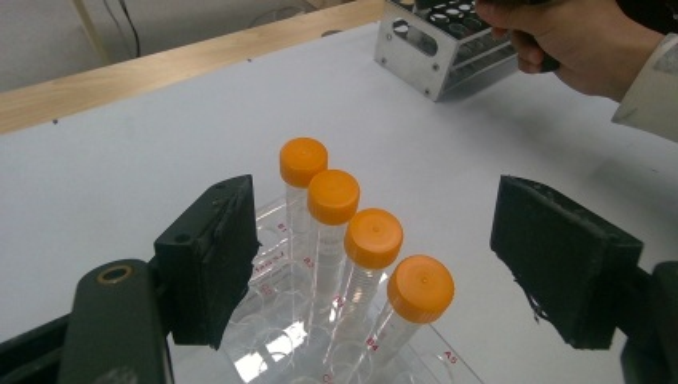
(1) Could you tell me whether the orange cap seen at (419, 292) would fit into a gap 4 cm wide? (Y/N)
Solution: Y
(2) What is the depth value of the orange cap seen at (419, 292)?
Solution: 11.2 cm
